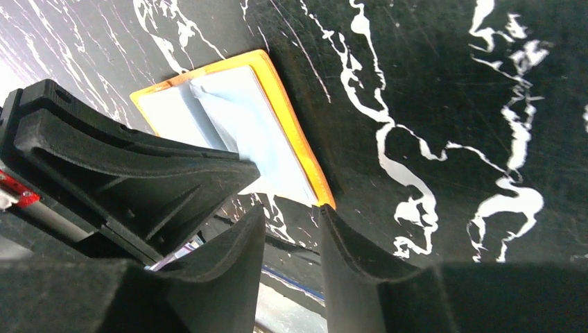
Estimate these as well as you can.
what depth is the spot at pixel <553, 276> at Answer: Around 0.032 m.
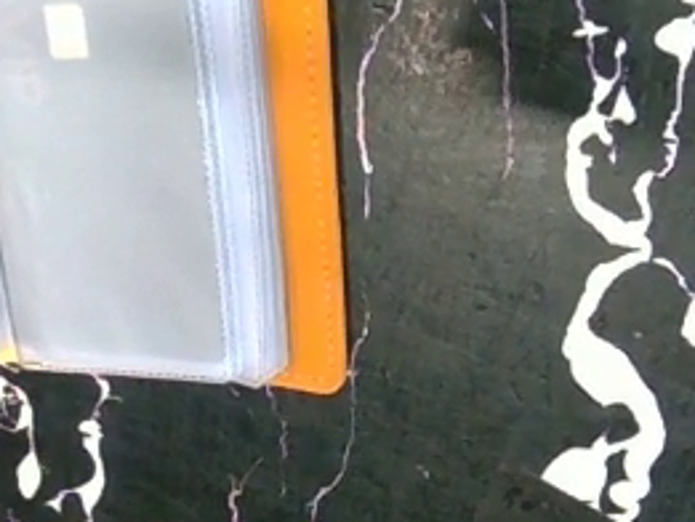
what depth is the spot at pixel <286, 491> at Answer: Around 0.283 m.
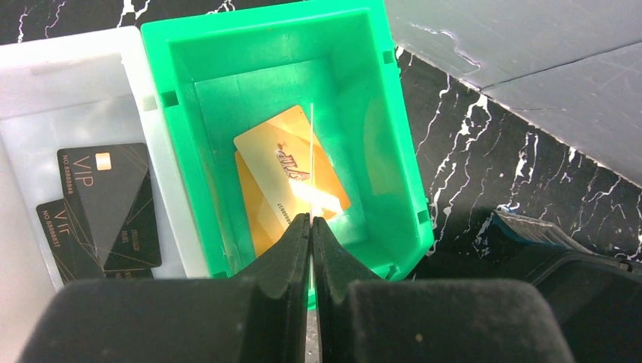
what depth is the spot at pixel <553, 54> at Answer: Around 0.193 m.
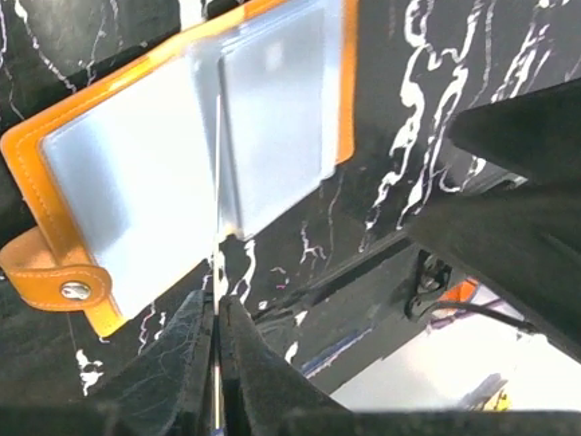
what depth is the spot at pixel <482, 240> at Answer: Around 0.179 m.
